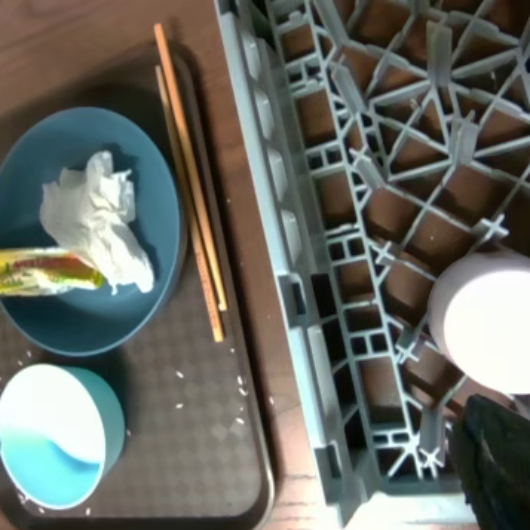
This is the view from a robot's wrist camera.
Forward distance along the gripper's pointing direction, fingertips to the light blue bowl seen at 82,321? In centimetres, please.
Approximately 29.9 centimeters
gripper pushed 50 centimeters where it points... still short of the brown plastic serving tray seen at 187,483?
No
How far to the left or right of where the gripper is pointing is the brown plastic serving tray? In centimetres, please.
2.7 centimeters left
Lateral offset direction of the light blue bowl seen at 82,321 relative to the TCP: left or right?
Left
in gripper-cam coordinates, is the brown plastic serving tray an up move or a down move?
Down
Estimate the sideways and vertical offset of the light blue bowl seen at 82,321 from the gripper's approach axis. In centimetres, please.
12.4 centimeters left; 15.4 centimeters down
